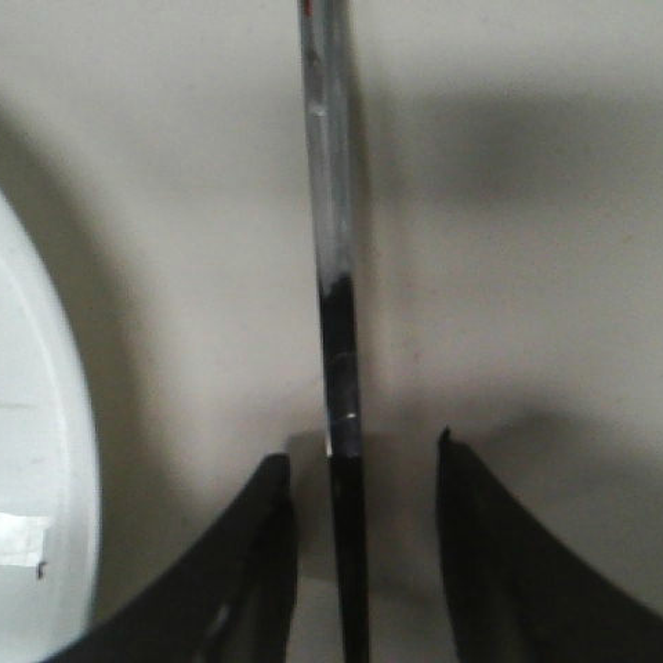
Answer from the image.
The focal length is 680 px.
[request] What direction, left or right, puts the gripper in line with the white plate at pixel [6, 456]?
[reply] left
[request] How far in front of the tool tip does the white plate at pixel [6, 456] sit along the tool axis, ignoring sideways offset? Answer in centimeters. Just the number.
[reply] 1.2
